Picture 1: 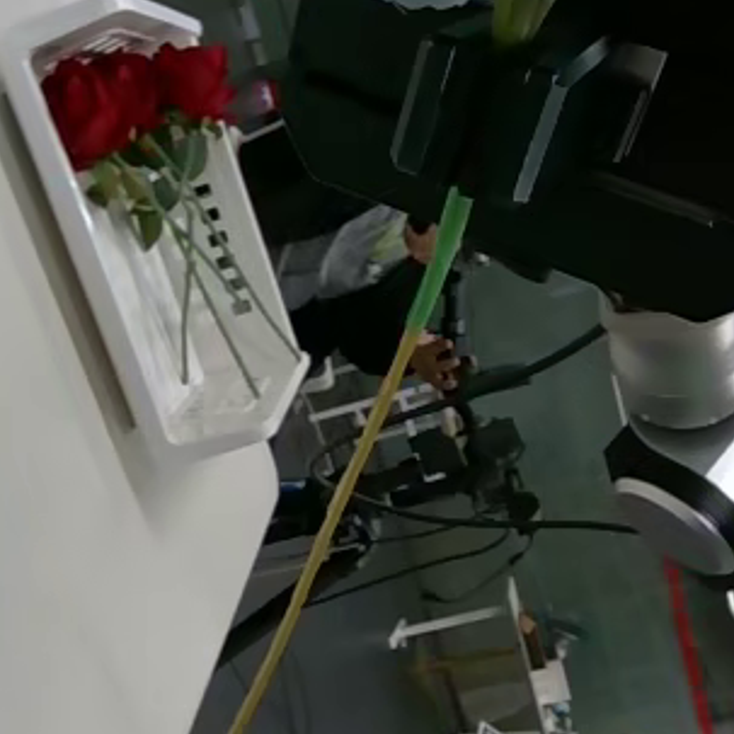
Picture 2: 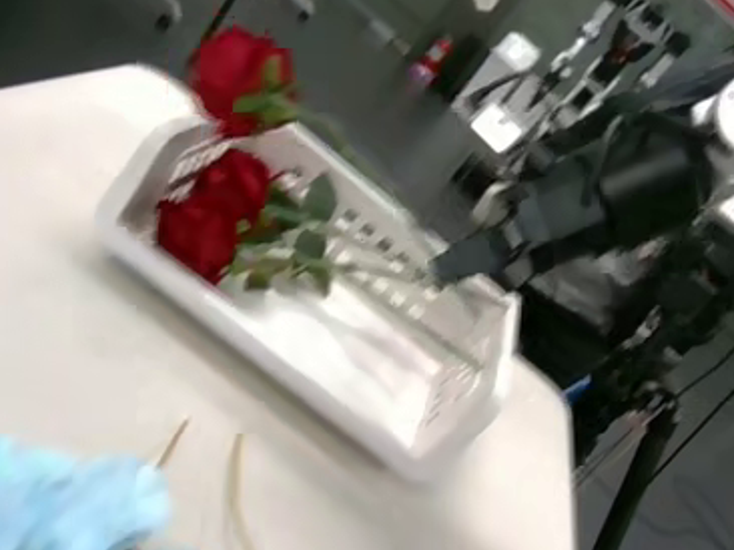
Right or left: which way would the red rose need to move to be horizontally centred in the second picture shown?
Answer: right
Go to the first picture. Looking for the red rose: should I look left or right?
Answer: left
